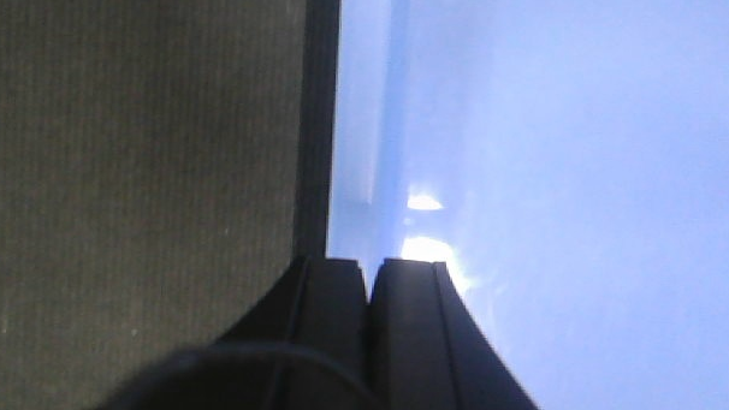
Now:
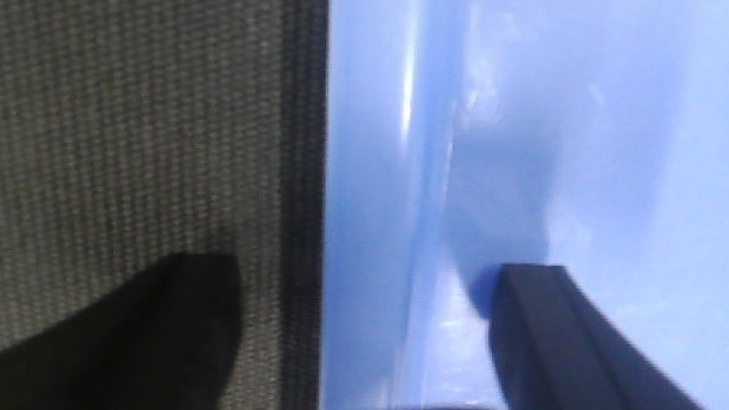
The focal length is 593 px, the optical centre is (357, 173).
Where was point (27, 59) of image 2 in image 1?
[150, 26]
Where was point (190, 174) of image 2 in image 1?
[244, 101]
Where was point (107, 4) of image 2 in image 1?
out of view
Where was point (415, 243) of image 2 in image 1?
[388, 139]
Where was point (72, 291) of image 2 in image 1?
[158, 182]
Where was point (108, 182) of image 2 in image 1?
[191, 105]
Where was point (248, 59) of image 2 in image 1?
[284, 29]
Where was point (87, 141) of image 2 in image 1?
[180, 78]
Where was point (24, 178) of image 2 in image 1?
[137, 101]
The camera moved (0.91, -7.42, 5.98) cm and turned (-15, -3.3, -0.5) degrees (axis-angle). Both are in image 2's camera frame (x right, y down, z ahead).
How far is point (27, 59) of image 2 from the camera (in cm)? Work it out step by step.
Same point in image 1: (150, 26)
Lens distortion: small
Without the rotation = (150, 26) rotated by (15, 3.3, 0.5) degrees = (170, -152)
Shift in y = -152 − 59 = -211 px
Pixels from centre = -152 − 173 = -325 px
Depth = (focal length × move down − pixels from centre × move ahead) ÷ shift = (593 × (-7.42) − (-325) × 5.98) ÷ (-211) = (-4400.06 − (-1943.5)) ÷ (-211) = -2456.56 ÷ (-211) = 11.6 cm
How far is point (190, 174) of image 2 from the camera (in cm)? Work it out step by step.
Same point in image 1: (244, 101)
Lens distortion: small
Without the rotation = (244, 101) rotated by (15, 3.3, 0.5) degrees = (274, -65)
Shift in y = -65 − 174 = -239 px
Pixels from centre = -65 − 173 = -238 px
Depth = (focal length × move down − pixels from centre × move ahead) ÷ shift = (593 × (-7.42) − (-238) × 5.98) ÷ (-239) = (-4400.06 − (-1423.24)) ÷ (-239) = -2976.82 ÷ (-239) = 12.5 cm
